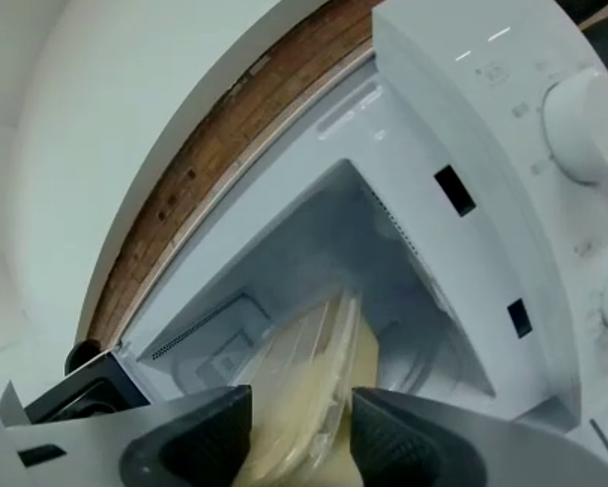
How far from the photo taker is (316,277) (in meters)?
0.398

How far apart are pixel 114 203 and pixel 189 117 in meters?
0.360

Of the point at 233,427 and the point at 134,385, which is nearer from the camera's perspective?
the point at 233,427

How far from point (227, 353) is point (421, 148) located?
0.371 m

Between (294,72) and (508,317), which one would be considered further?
(294,72)

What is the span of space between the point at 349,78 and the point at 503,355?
171 millimetres

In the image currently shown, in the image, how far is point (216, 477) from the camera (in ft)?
0.204

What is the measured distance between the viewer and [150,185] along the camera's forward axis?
0.644m

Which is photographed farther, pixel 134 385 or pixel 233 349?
pixel 233 349

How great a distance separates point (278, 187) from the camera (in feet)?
0.393

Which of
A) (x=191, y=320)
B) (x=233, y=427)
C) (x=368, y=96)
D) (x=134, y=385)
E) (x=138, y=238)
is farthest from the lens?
(x=138, y=238)

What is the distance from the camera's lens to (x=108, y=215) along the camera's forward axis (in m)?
0.619

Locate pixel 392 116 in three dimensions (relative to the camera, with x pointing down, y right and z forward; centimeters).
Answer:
(-6.0, 4.1, 9.9)

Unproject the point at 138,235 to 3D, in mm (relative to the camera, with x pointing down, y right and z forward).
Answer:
(-52, -649, 782)

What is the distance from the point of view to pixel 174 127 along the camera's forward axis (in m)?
0.533

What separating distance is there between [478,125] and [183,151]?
78.0 cm

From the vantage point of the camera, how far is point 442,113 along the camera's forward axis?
0.081m

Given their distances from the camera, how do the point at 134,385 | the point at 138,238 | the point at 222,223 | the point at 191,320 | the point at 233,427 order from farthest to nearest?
the point at 138,238 → the point at 191,320 → the point at 134,385 → the point at 222,223 → the point at 233,427

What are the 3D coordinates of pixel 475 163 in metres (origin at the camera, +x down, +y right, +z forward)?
(-0.036, 0.071, 0.082)

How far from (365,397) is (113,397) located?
255 millimetres

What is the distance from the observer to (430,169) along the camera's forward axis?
9.9 cm

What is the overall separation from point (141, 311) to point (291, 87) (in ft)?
1.999

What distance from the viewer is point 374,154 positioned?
10.5cm
